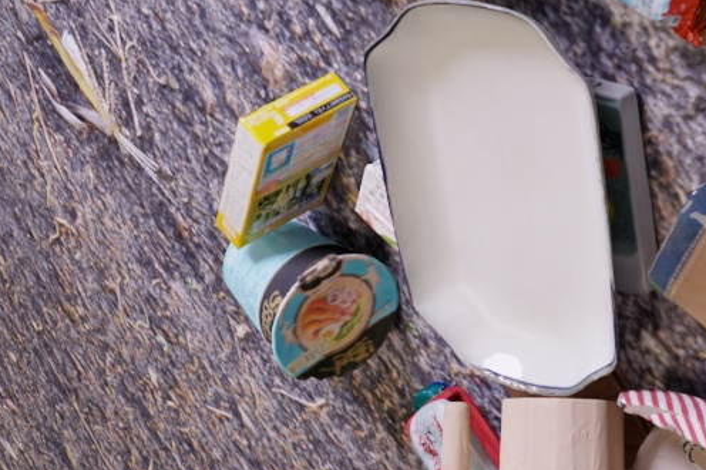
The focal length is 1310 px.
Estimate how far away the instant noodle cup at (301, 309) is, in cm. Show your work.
Edge pixels: (275, 229), (362, 362)
Physical size ≈ 12.6 cm
Apparent size = √((362 − 275)² + (362 − 229)²) = 159 px
Distance from the camera = focal length × physical size ÷ apparent size = 1310 × 12.6 ÷ 159 = 103.8 cm
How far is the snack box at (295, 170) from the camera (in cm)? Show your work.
Edge pixels: (336, 74), (235, 246)
Physical size ≈ 14.8 cm
Apparent size = √((336 − 235)² + (246 − 74)²) = 199 px
Distance from the camera = focal length × physical size ÷ apparent size = 1310 × 14.8 ÷ 199 = 97.4 cm
